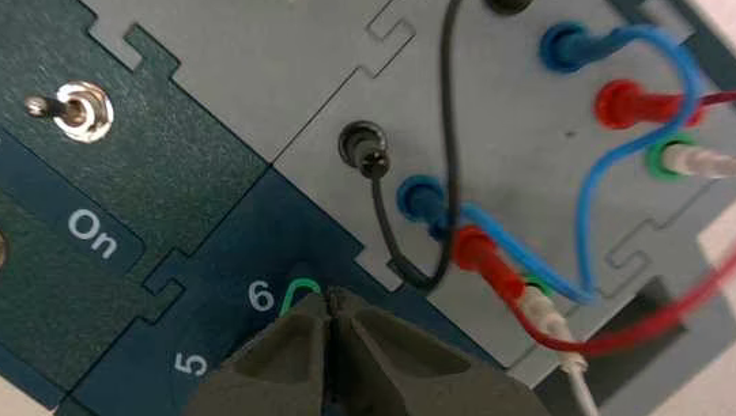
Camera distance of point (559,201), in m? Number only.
0.18
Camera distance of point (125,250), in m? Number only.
0.16
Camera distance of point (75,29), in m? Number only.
0.15
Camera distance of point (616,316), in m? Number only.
0.19
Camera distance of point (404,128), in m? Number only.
0.17
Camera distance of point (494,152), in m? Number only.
0.17
